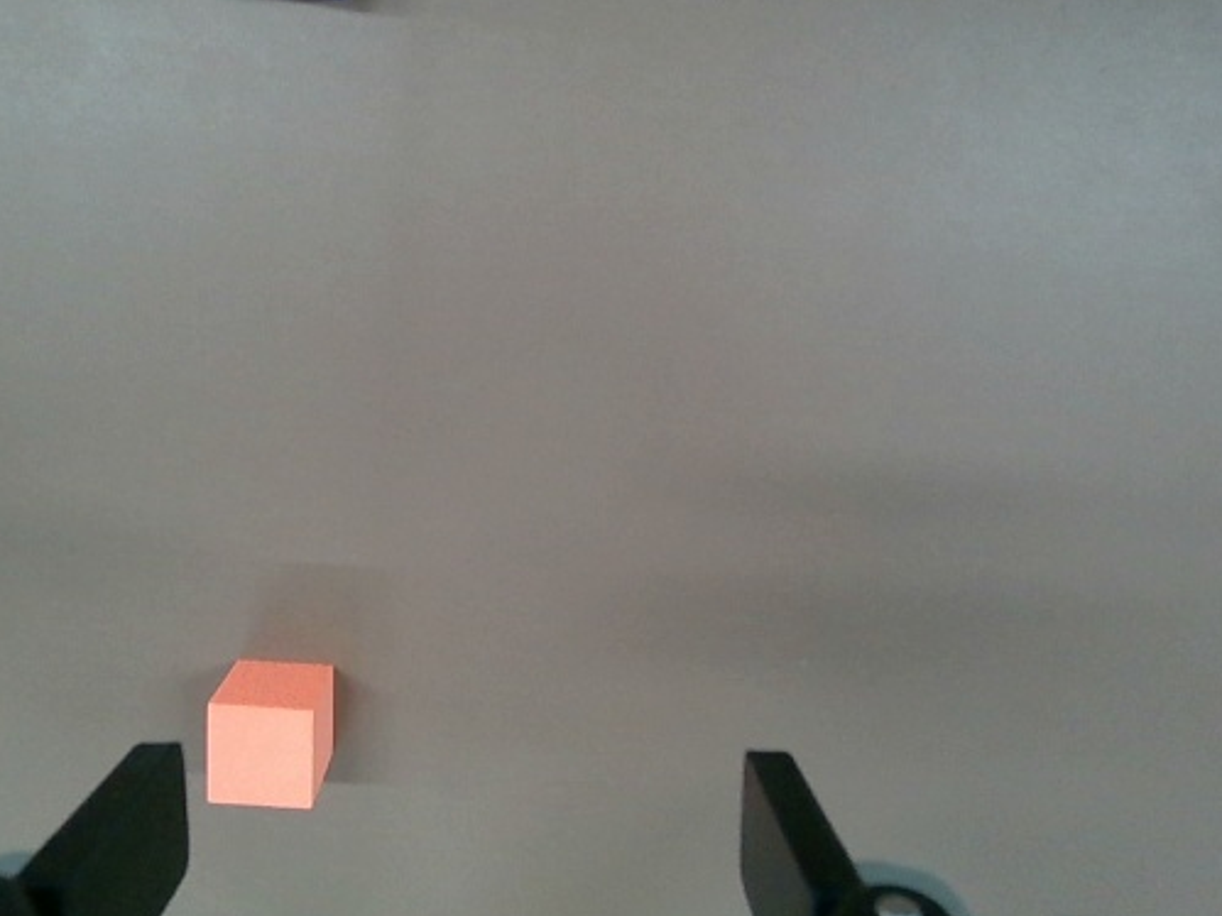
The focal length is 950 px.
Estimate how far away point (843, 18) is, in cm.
51.7
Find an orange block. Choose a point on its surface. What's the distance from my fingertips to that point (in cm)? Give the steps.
Where the fingertips would meet: pixel (472, 767), depth ≈ 16.4 cm
Orange block: pixel (273, 733), depth ≈ 53.8 cm
Ahead = object depth - fingertip depth = 53.8 - 16.4 = 37.4 cm
Right of the fingertips ≈ -13.8 cm
Down from the fingertips ≈ 11.7 cm
Distance = sqrt(ahead^2 + right^2 + down^2) = sqrt(37.4^2 + (-13.8)^2 + 11.7^2) = 41.5 cm
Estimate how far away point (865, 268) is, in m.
0.544
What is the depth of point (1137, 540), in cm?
57.9
